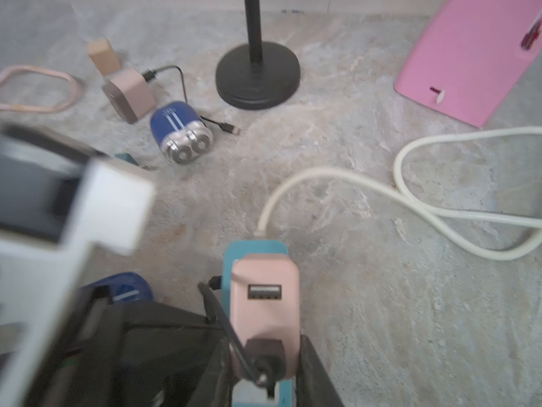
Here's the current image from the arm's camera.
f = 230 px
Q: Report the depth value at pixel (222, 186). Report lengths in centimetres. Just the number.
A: 25.2
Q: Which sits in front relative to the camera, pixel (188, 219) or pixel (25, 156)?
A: pixel (25, 156)
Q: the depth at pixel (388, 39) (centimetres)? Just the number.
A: 36.0
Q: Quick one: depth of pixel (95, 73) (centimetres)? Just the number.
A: 35.5
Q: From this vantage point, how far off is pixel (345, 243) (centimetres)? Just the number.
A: 21.8
